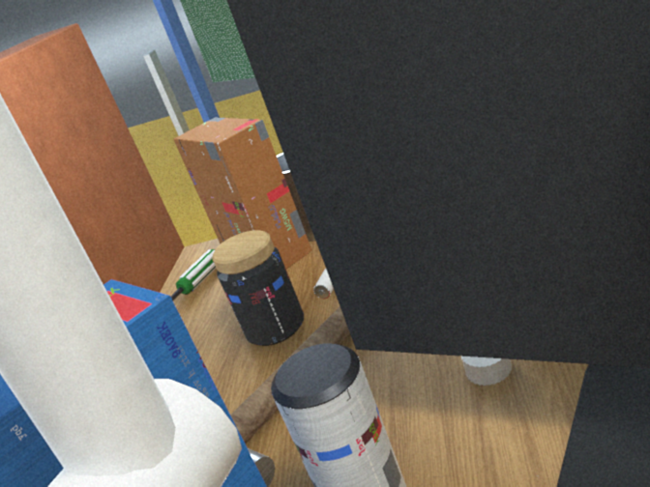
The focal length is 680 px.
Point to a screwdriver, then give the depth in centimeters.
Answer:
(194, 274), 82.3 centimeters

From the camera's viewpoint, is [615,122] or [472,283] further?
[472,283]

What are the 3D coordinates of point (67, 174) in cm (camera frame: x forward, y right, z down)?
(169.0, -62.4, -16.8)

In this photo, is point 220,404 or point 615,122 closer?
point 615,122

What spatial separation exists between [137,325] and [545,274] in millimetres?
227

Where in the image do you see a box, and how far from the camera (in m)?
(243, 184), 0.741 m

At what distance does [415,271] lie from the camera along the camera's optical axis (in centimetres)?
42.9

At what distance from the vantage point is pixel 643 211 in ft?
1.105

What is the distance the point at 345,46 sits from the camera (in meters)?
0.366

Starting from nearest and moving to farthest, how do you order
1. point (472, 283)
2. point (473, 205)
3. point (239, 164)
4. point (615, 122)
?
1. point (615, 122)
2. point (473, 205)
3. point (472, 283)
4. point (239, 164)

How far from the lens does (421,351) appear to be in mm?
465

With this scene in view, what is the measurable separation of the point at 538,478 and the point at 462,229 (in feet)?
0.574

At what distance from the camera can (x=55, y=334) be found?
0.227 m

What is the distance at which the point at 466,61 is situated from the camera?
0.338 m

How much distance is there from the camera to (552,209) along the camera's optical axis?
360 mm

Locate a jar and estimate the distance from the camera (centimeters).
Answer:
[258, 288], 63.3 centimeters

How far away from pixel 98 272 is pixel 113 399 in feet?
5.089

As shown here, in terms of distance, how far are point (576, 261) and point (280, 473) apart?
27.8cm

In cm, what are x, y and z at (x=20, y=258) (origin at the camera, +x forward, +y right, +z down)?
(21.6, -9.4, 0.5)

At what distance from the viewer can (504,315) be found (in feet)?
1.361
